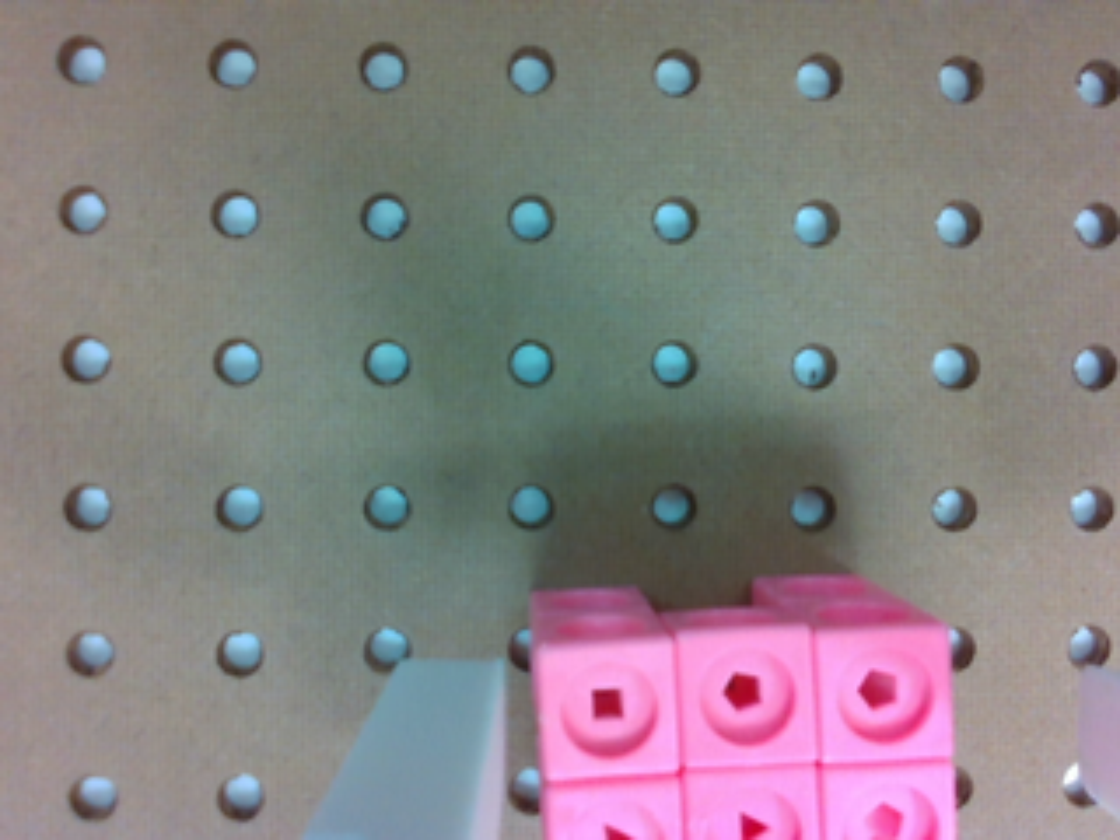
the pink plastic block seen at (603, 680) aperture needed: 2 cm
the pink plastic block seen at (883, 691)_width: 2 cm
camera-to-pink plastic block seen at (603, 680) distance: 15 cm
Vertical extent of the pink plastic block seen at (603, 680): 4 cm
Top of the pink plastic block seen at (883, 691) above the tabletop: 4 cm
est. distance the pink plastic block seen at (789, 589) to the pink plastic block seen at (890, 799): 4 cm
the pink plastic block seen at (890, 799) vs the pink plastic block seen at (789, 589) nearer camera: The pink plastic block seen at (890, 799)
